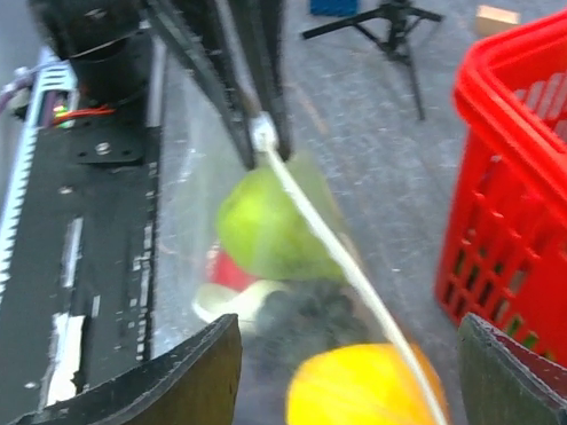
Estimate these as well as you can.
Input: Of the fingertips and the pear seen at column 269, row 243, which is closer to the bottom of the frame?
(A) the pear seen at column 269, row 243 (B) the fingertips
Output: B
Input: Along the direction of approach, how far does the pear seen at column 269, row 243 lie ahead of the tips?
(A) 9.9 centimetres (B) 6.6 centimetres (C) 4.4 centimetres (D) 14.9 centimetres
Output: A
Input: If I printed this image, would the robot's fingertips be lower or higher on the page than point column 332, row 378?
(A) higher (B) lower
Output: A
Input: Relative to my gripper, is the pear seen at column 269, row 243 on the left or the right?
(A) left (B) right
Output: A
